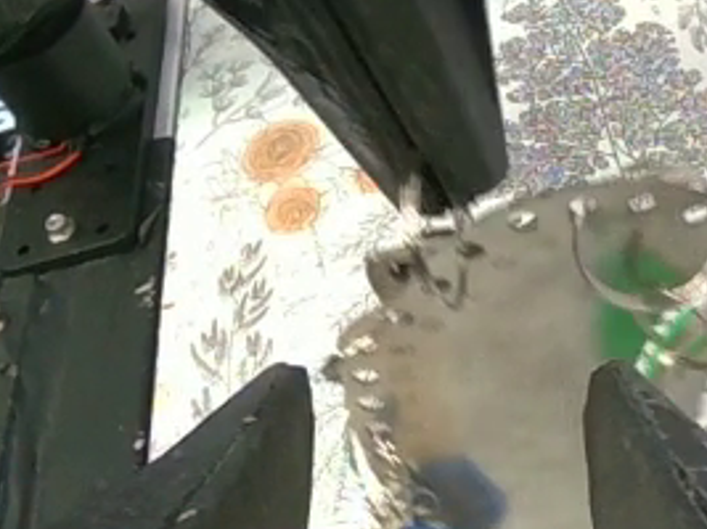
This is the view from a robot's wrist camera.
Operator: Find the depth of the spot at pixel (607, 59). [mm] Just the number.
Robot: 509
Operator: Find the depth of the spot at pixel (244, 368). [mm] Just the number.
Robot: 468
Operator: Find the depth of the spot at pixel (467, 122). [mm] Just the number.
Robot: 156
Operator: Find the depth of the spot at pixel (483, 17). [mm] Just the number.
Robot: 167
